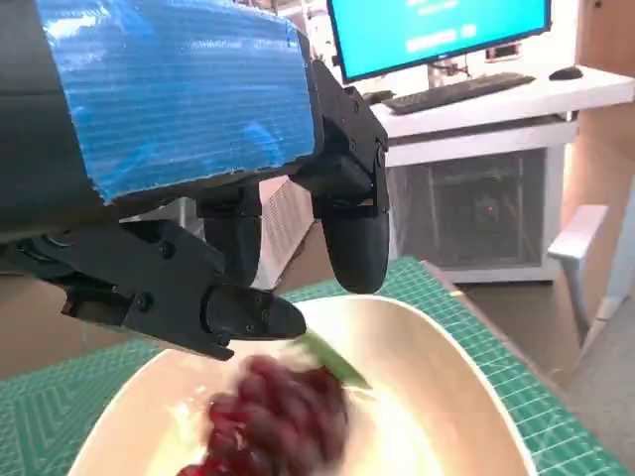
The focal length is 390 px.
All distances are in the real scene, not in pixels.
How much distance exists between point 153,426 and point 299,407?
0.10m

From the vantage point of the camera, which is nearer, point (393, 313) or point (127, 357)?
point (393, 313)

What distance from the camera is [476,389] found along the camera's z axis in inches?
8.55

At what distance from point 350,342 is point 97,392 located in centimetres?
25.0

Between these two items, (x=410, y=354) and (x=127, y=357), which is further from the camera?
(x=127, y=357)

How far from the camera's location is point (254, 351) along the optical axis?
29.9 cm

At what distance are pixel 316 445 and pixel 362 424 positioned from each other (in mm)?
43

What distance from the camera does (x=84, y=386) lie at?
37.8 centimetres

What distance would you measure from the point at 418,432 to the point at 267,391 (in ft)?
0.33

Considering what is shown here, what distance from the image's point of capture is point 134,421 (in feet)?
0.81

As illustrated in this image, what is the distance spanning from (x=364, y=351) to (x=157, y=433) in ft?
0.52

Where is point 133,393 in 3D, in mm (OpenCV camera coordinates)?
(-120, 101, 254)

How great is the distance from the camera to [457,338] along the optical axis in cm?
32.0

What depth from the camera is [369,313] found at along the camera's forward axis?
1.002 feet

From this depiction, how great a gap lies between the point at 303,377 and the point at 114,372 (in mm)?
236

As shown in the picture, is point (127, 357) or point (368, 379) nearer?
point (368, 379)

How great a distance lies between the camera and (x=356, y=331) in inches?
12.20

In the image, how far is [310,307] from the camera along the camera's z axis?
1.001 feet

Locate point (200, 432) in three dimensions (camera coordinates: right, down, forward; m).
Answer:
(-0.082, 0.136, 0.273)

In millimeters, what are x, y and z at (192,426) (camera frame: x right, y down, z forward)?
(-87, 132, 273)

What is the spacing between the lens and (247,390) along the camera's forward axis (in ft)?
0.81
